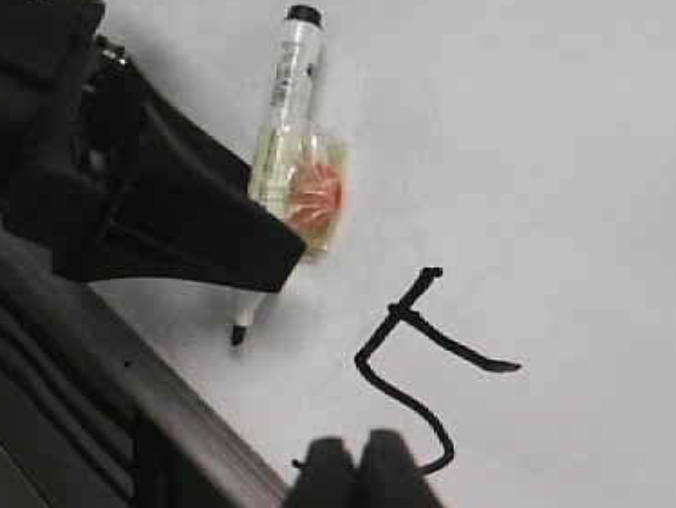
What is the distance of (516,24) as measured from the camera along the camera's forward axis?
314 millimetres

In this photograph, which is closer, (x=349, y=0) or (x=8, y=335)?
(x=349, y=0)

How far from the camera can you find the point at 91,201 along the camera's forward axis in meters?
0.234

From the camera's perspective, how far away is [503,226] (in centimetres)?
30.2

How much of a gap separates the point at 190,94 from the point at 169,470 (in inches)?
10.19

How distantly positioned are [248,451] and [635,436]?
0.141 m

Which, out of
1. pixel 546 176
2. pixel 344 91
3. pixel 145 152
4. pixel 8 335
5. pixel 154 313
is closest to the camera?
pixel 145 152

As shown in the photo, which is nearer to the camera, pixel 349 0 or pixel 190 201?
pixel 190 201

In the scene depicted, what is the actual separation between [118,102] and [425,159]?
115 millimetres

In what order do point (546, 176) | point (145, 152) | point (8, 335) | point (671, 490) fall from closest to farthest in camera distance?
1. point (145, 152)
2. point (671, 490)
3. point (546, 176)
4. point (8, 335)

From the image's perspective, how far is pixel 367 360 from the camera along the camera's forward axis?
31.7 centimetres

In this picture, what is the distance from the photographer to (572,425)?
0.916ft

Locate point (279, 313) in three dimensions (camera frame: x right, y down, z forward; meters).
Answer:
(-0.022, 0.023, 0.338)

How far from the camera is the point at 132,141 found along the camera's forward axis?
24.4 cm

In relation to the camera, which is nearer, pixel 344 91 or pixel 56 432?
pixel 344 91

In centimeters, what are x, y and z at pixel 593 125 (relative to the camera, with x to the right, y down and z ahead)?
(8.5, -4.3, 29.4)

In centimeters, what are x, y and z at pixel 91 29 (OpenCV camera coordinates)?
(-7.3, -6.7, 26.7)

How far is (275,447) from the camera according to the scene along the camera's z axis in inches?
12.90

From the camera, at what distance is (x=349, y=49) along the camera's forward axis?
34.6 cm

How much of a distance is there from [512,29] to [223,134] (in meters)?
0.125

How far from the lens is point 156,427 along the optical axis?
0.352 m

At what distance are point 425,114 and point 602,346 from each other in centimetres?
10.6

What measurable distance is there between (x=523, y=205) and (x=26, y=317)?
365mm
